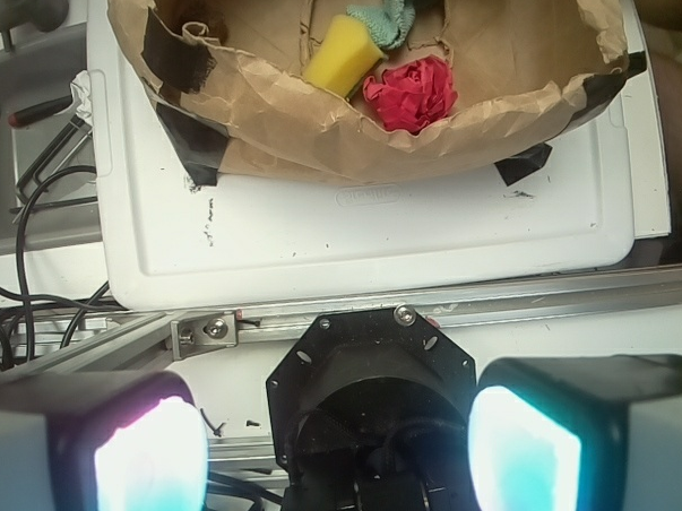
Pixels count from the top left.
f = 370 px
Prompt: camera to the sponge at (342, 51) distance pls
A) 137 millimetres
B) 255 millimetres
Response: B

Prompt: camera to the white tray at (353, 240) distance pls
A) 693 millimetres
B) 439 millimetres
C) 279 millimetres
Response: C

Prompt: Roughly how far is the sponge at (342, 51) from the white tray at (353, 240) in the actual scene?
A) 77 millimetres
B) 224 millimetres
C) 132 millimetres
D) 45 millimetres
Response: C

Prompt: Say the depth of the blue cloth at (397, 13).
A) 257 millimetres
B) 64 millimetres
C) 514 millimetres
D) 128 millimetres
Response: A

